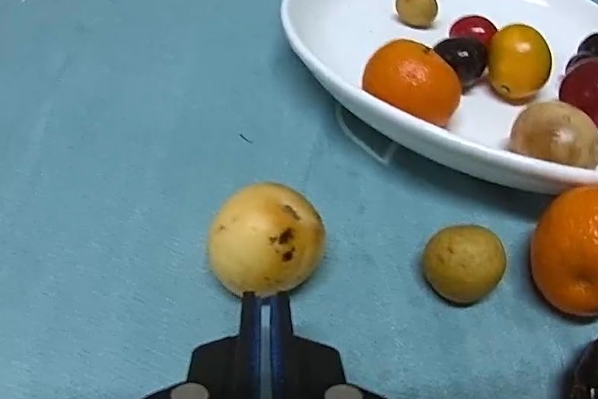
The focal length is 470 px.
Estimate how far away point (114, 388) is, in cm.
13.0
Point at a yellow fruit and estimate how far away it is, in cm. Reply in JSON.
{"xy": [267, 248], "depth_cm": 13.7}
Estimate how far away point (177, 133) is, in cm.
21.5
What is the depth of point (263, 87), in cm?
23.9
